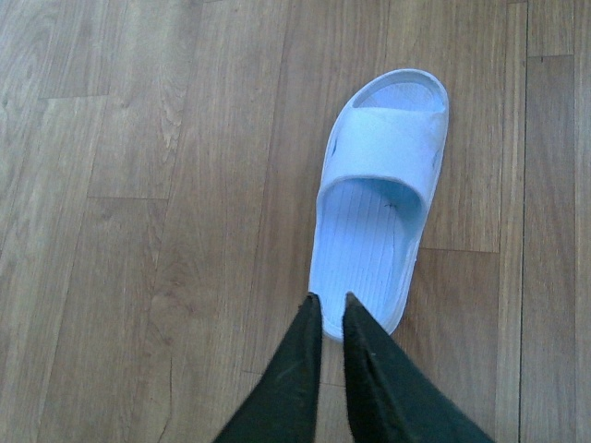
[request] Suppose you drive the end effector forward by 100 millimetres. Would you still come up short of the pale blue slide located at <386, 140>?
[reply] yes
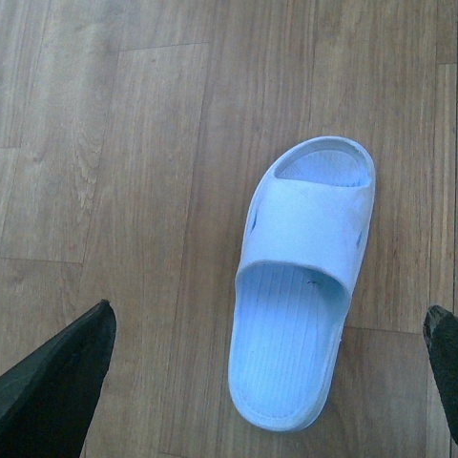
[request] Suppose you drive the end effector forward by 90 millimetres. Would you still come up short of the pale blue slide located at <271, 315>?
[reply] yes
